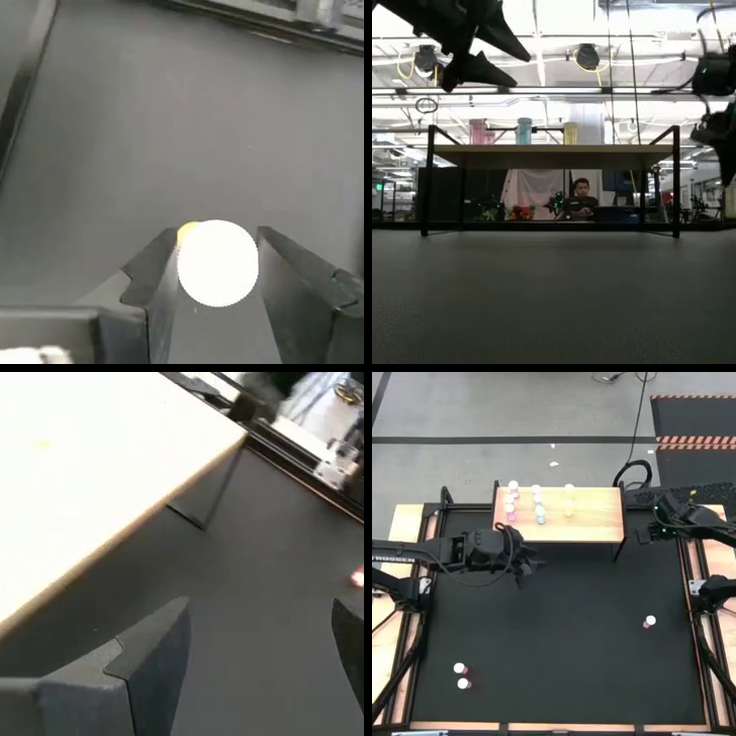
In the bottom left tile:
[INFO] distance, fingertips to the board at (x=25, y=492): 16.4 centimetres.
